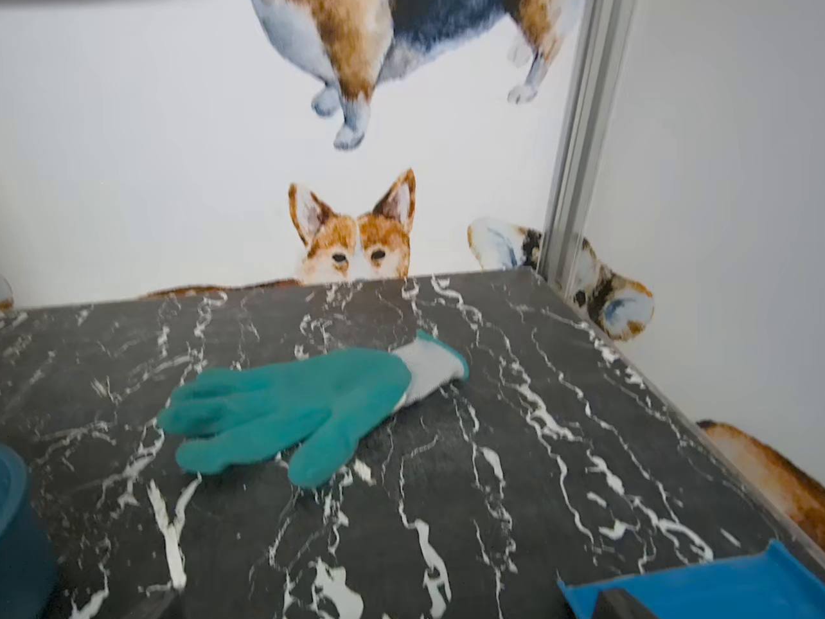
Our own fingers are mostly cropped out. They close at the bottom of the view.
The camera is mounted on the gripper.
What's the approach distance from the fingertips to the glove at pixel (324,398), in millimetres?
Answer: 207 mm
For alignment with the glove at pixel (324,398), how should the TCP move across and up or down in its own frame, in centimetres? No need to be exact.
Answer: 5 cm left and 7 cm down
